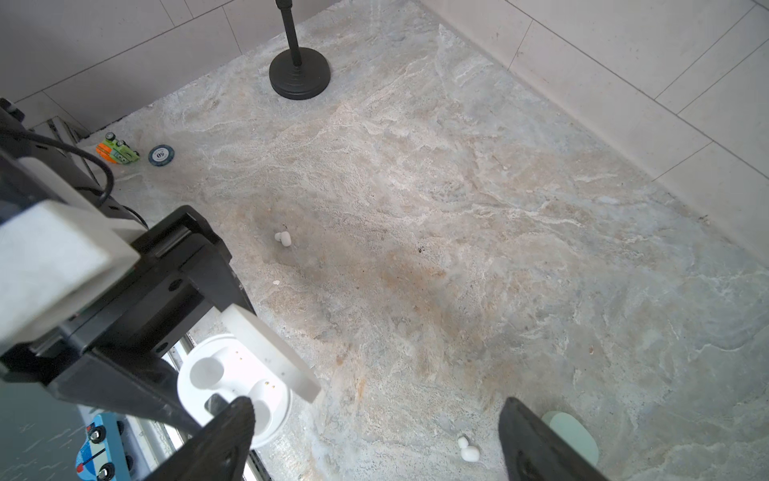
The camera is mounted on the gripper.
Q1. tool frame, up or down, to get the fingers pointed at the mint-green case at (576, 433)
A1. down

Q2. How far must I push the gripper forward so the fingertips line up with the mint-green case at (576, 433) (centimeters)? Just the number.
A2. 14.5

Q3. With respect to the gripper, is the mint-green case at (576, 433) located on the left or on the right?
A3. right

